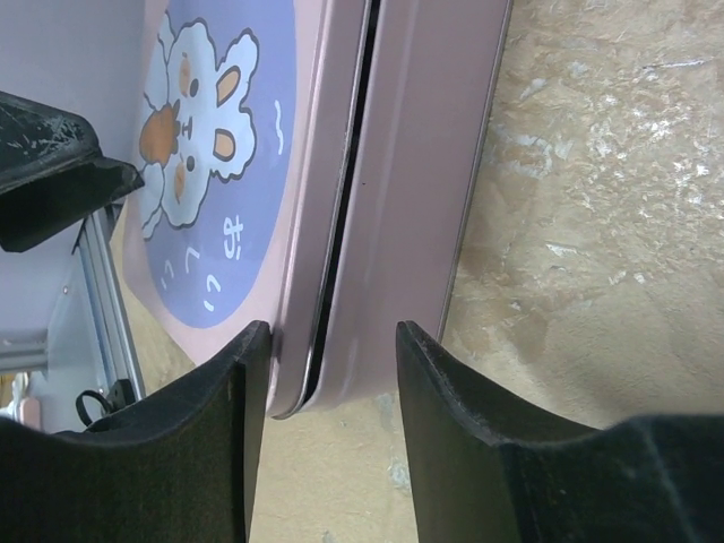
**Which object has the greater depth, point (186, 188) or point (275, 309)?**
point (186, 188)

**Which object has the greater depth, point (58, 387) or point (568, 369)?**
point (58, 387)

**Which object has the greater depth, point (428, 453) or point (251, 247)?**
point (251, 247)

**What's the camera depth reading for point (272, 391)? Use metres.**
0.148 m

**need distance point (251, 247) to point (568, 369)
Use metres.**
0.108 m

